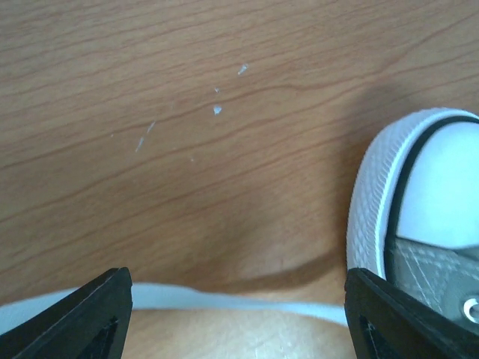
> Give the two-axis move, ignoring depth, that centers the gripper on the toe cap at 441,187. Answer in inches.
3 inches right; 1 inch up
